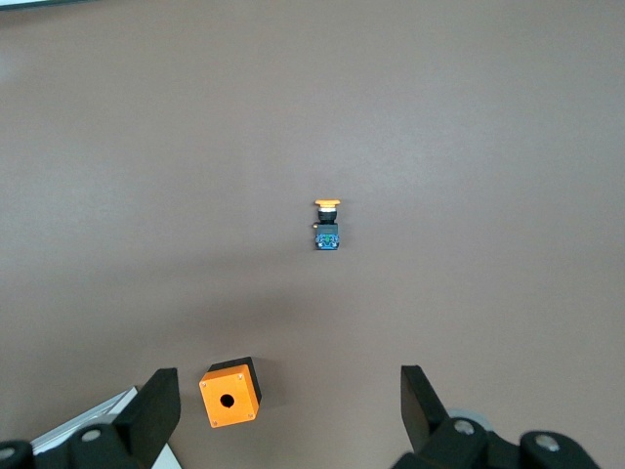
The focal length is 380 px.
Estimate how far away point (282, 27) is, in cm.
57.7
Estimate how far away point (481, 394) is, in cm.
62.5
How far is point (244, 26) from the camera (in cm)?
57.9
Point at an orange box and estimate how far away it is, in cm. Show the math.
Pixel: (230, 391)
Opposite edges: (224, 363), (237, 422)
Apparent span = sqrt((237 - 224)^2 + (422 - 363)^2) = 60 px
True span: about 9.3 cm
Distance from the camera = focal length * true span / apparent span = 380 * 9.3 / 60 = 58.9 cm
